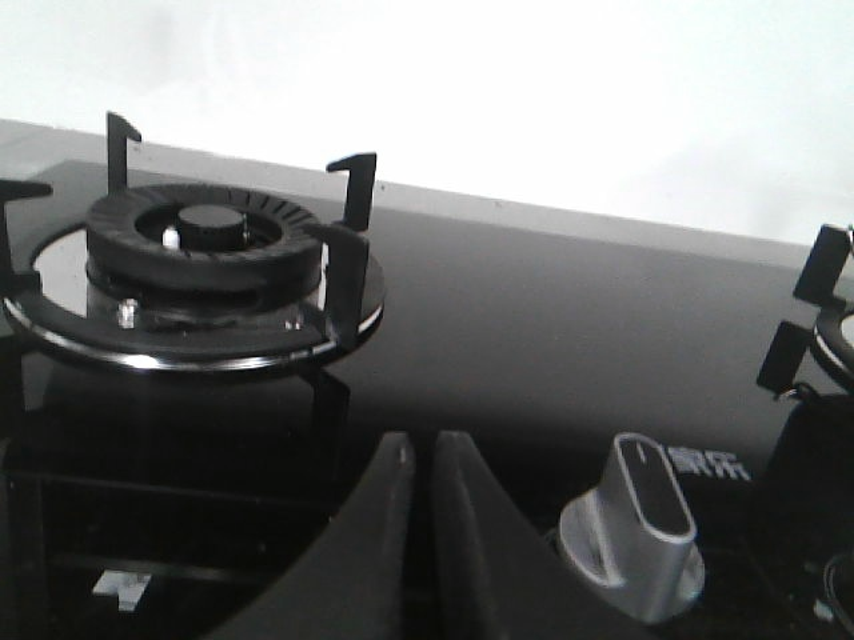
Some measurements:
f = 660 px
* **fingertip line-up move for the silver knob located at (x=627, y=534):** Right 0.054 meters and down 0.049 meters.
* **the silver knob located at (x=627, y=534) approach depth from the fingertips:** 0.043 meters.
